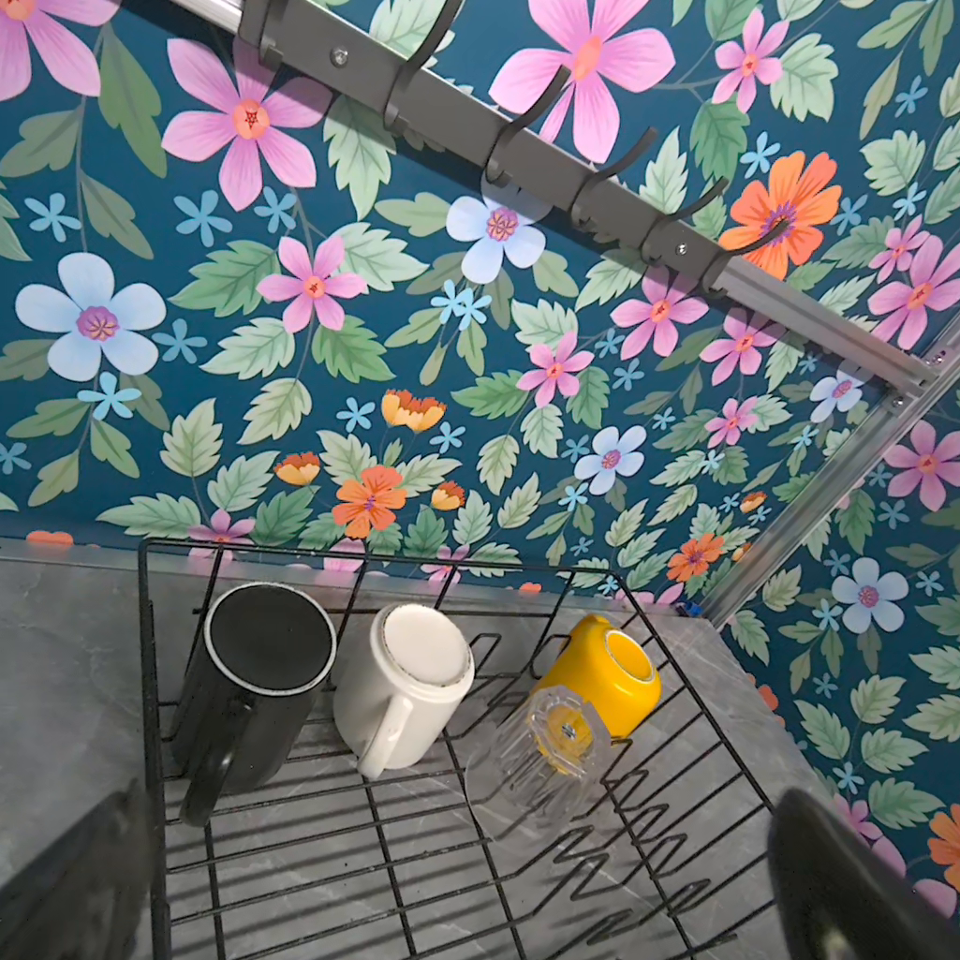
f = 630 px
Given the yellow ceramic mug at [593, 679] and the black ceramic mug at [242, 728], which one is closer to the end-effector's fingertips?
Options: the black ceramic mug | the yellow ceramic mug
the black ceramic mug

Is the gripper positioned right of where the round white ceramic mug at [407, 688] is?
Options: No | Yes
Yes

